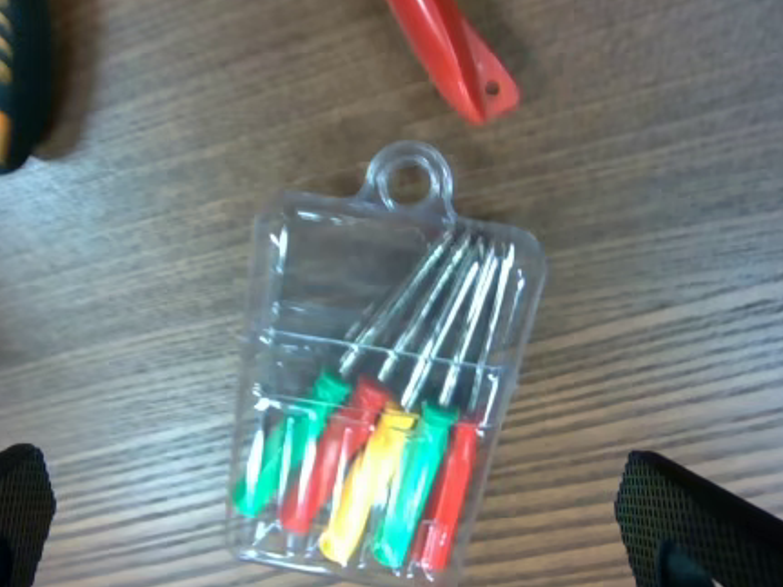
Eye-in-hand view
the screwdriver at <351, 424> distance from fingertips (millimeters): 69
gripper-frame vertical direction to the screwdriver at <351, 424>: down
